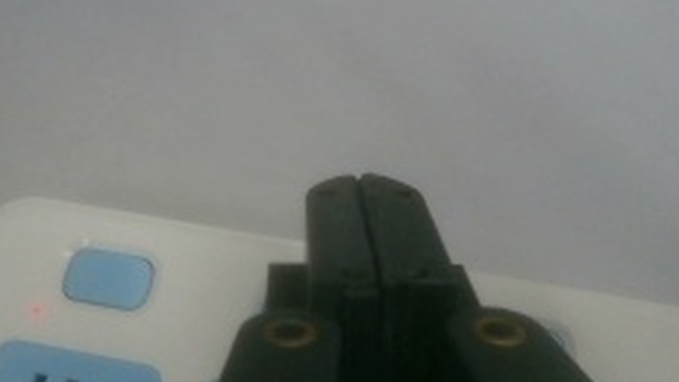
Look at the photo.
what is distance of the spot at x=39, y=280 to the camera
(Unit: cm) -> Depth: 13.0 centimetres.
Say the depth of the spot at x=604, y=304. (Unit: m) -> 0.134 metres, roughly.
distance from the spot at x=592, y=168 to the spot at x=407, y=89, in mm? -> approx 56 millimetres
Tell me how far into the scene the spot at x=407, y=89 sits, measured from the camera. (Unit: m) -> Around 0.191 metres.
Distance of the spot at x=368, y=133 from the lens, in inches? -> Somewhere near 7.2 inches.
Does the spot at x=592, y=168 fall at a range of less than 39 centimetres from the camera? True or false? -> True.
